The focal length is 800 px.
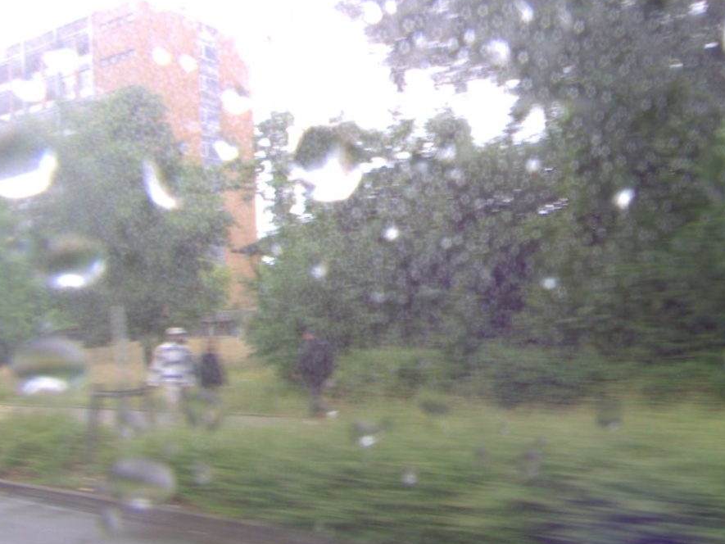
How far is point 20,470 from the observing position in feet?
37.1

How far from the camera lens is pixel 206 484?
8.05 metres

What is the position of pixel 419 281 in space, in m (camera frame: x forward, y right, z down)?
(23.10, 1.66, 0.25)

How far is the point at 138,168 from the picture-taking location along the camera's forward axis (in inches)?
411

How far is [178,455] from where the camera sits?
8459 mm

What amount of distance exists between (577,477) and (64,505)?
640cm

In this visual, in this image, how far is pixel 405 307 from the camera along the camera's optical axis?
25877mm

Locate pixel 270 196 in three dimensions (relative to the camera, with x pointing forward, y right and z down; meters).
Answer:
(36.32, -3.72, -3.05)

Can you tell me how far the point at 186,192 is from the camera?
10733 millimetres

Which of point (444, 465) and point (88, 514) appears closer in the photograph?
point (444, 465)

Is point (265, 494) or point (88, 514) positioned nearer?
point (265, 494)

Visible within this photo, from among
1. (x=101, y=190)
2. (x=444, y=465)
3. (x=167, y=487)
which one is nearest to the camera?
(x=444, y=465)

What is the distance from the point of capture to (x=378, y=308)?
21.2 m

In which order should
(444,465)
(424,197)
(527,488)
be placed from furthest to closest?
(424,197) > (444,465) > (527,488)

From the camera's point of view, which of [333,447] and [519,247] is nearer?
[333,447]

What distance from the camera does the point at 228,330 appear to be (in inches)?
1770

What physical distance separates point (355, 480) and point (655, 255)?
300 inches

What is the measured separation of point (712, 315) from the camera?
10530 mm

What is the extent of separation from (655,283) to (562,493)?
26.1 ft

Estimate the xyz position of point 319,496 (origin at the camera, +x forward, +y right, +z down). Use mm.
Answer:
(6593, -351, 1755)

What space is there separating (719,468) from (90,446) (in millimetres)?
8079

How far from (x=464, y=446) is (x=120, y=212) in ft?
20.9

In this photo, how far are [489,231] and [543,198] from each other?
83.5 inches
